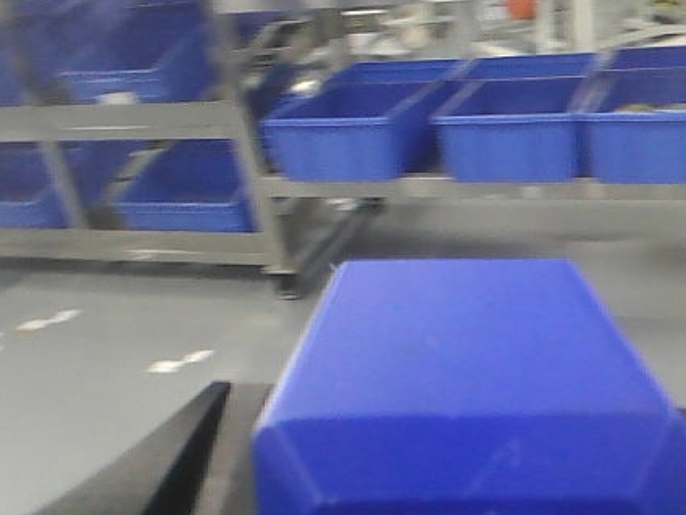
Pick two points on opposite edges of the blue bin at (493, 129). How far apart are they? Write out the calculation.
Actual size ~ 33.3 cm
Edge pixels: (438, 129), (577, 129)
Apparent size = 577 - 438 = 139 px
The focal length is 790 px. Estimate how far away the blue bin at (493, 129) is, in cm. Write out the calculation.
Distance = focal length * actual size / apparent size = 790 * 33.3 / 139 = 189.3 cm
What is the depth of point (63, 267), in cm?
270.7
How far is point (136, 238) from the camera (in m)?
2.44
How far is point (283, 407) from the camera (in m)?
0.08
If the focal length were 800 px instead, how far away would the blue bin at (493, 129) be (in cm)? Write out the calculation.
Distance = focal length * actual size / apparent size = 800 * 33.3 / 139 = 191.7 cm
